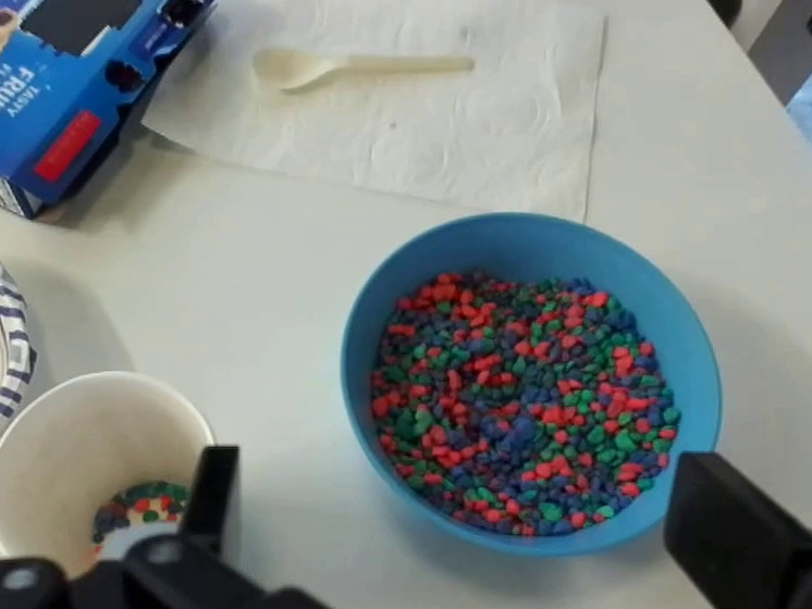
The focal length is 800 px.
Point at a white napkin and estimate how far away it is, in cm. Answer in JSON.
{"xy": [472, 140], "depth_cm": 50.4}
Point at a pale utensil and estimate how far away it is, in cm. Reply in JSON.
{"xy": [293, 70], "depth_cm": 51.9}
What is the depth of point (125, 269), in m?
0.467
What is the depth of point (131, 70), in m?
0.477
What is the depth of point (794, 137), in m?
0.505
